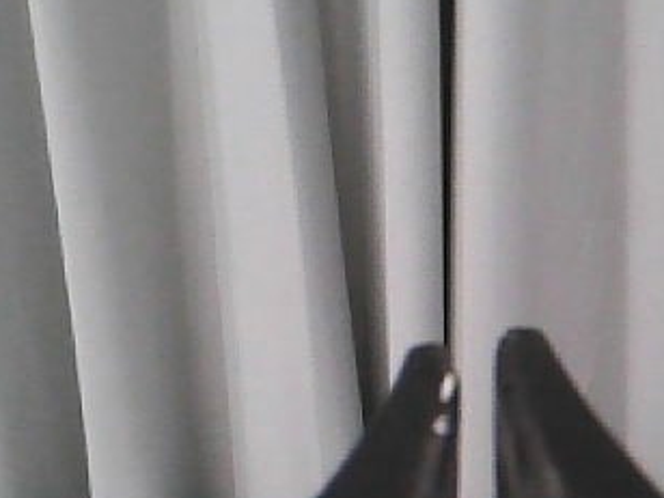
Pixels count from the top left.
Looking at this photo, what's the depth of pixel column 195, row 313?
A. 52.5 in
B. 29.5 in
B
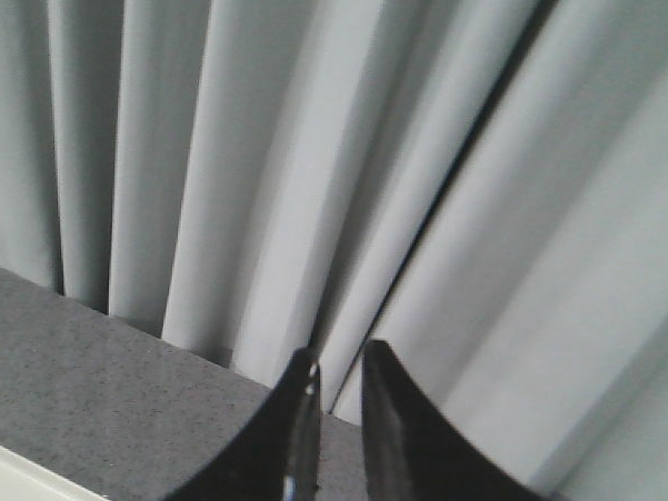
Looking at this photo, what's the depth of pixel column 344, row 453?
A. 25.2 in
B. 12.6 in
A
